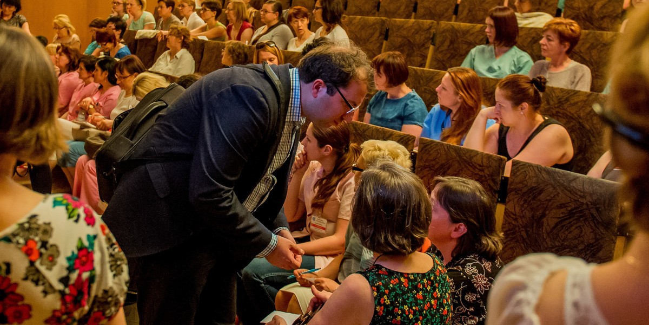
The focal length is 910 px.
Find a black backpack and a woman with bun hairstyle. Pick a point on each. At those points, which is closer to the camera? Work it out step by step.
Black backpack: at (140, 127), depth ≈ 325.7 cm
Woman with bun hairstyle: at (521, 127), depth ≈ 448.5 cm
Compare the depths: 325.7 < 448.5
Closer: black backpack
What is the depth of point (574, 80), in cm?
510.5
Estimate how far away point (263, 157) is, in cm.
306.0
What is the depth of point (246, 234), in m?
3.046
